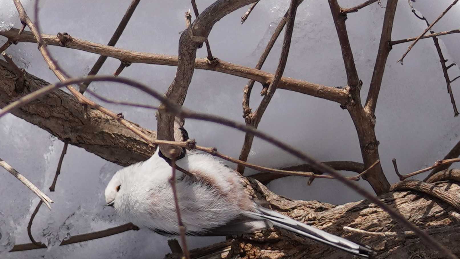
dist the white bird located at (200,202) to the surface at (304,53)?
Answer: 12.2 cm.
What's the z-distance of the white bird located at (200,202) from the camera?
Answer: 34.2 cm.
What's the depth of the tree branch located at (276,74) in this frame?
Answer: 34.7 cm.
